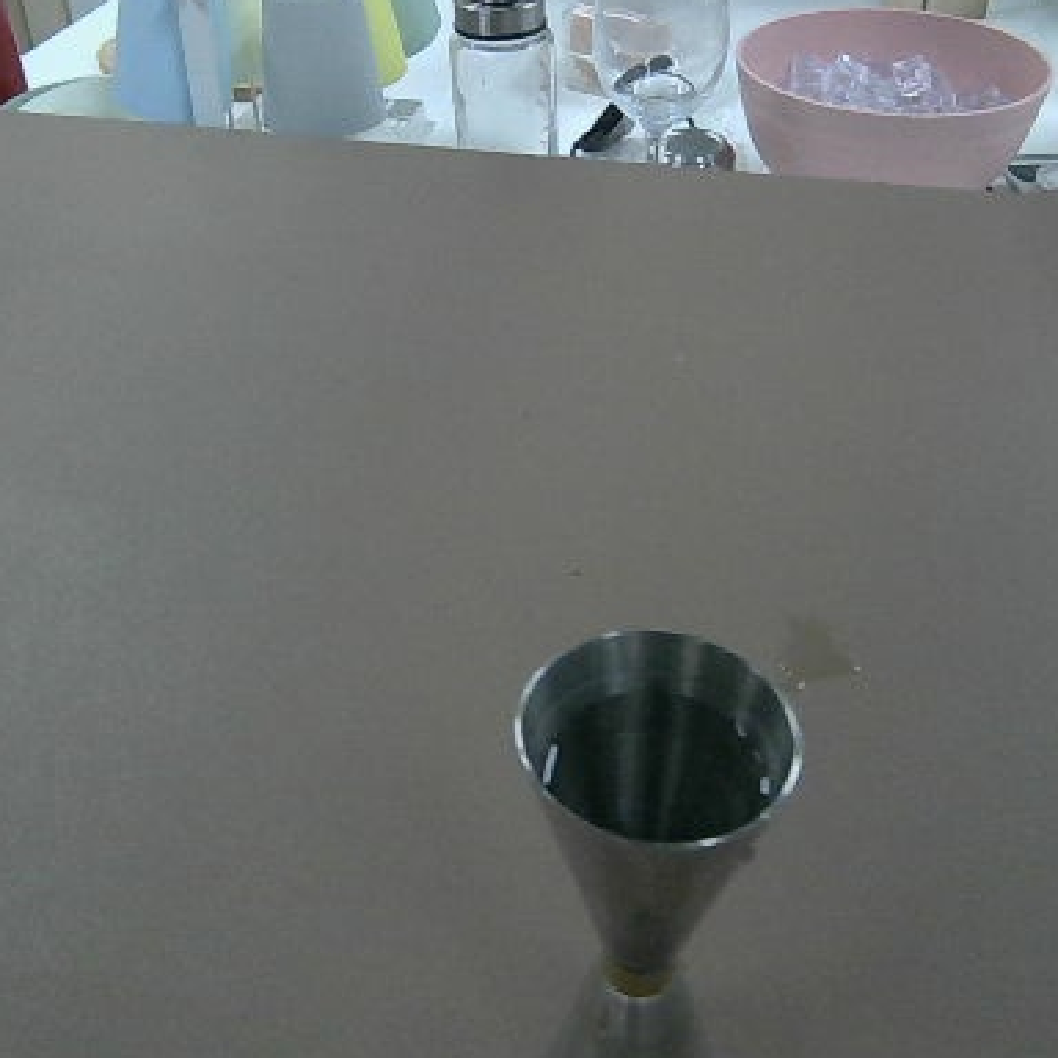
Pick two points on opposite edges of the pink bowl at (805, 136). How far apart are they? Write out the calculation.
Physical size: about 17.3 cm
Opposite edges: (739, 83), (1036, 107)
Size in pixels = sqrt((1036 - 739)^2 + (107 - 83)^2) = 298 px
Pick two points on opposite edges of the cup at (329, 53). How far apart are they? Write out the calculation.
Physical size: about 6.2 cm
Opposite edges: (265, 53), (373, 53)
Size in pixels = 373 - 265 = 108 px
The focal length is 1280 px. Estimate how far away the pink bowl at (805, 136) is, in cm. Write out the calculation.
Depth = focal length * physical size / size in pixels = 1280 * 17.3 / 298 = 74.3 cm
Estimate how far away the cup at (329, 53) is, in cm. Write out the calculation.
Depth = focal length * physical size / size in pixels = 1280 * 6.2 / 108 = 73.5 cm
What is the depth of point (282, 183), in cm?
65.6
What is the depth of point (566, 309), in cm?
55.1
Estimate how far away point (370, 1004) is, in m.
0.296
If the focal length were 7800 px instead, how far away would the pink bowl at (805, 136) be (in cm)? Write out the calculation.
Depth = focal length * physical size / size in pixels = 7800 * 17.3 / 298 = 452.8 cm
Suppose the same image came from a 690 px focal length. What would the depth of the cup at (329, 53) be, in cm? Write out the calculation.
Depth = focal length * physical size / size in pixels = 690 * 6.2 / 108 = 39.6 cm
